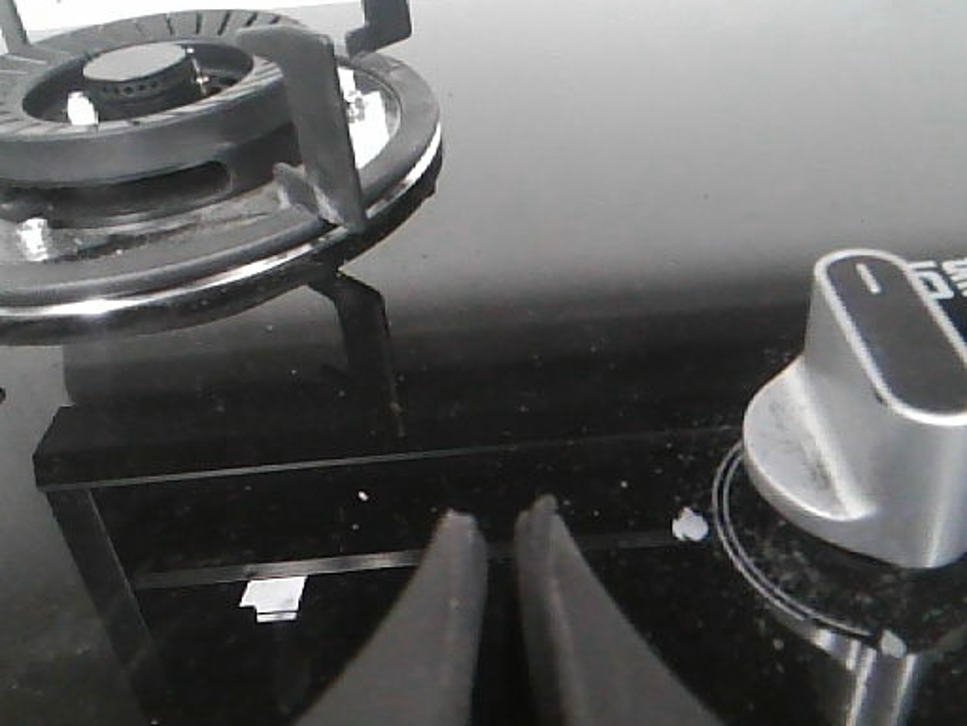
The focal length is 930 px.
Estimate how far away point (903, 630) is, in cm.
14.3
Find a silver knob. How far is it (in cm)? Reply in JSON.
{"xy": [884, 414], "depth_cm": 12.6}
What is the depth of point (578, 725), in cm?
7.1
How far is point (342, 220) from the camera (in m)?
0.26
